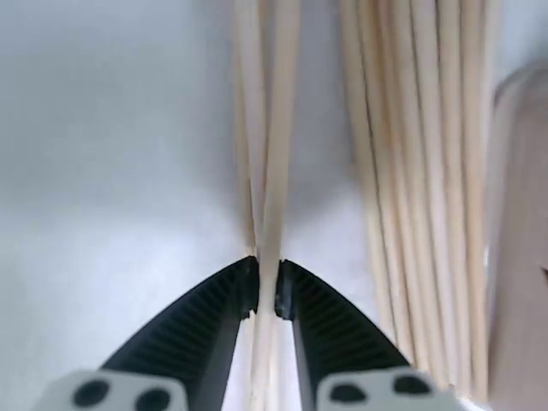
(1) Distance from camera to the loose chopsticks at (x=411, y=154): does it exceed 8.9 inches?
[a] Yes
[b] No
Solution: [b] No
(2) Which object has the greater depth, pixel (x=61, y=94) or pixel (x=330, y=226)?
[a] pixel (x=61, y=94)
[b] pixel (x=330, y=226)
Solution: [b] pixel (x=330, y=226)
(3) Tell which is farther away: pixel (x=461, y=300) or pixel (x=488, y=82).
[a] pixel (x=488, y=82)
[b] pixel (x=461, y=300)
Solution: [b] pixel (x=461, y=300)
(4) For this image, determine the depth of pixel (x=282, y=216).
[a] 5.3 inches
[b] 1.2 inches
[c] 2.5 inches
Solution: [a] 5.3 inches
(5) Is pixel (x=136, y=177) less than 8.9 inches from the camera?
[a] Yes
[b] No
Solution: [a] Yes
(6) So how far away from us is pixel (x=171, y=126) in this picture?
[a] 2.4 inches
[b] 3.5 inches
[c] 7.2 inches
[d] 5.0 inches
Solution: [d] 5.0 inches
